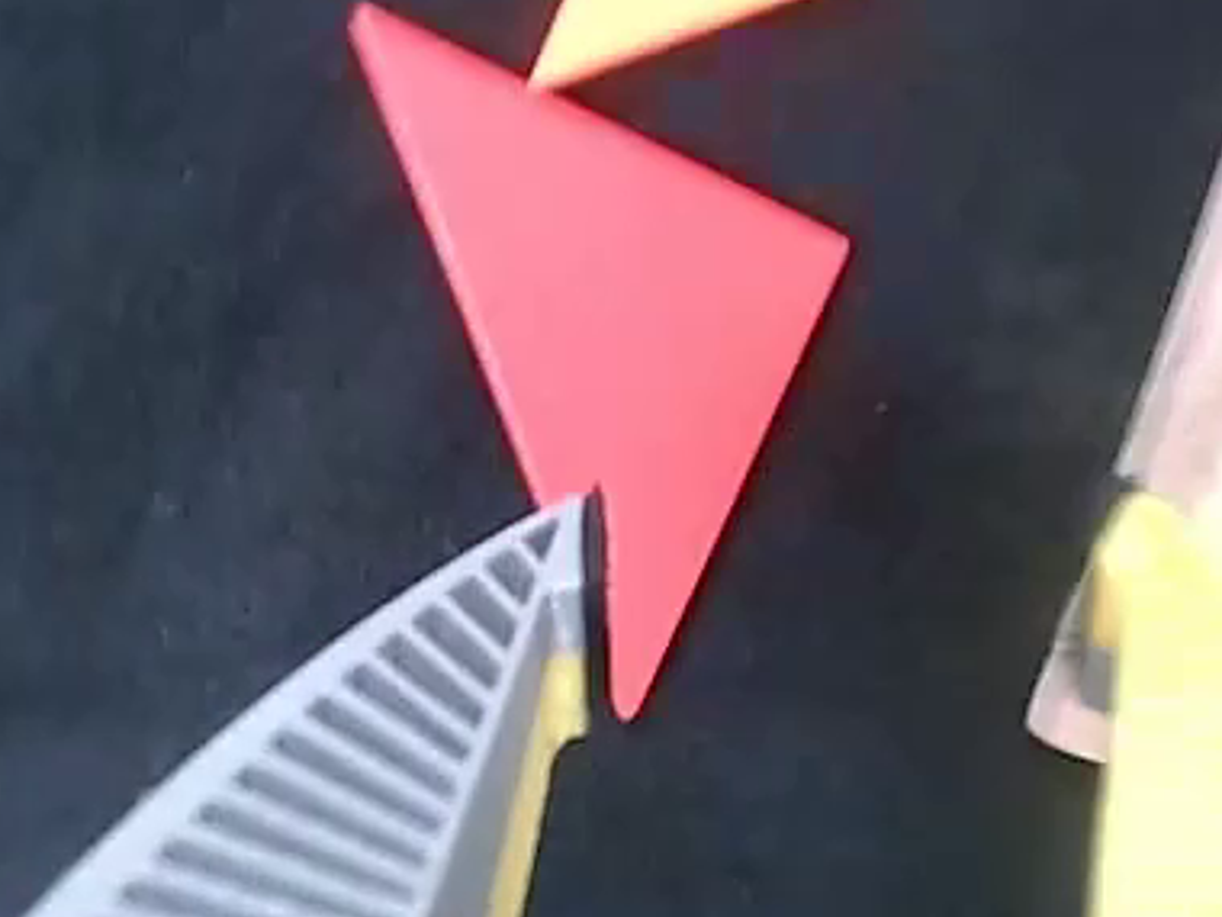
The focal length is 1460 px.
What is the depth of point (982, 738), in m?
0.205
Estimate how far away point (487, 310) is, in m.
0.193
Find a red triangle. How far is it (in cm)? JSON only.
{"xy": [638, 297], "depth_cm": 19.6}
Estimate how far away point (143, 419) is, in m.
0.187
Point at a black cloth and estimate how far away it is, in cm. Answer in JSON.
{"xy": [88, 400], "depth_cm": 18.6}
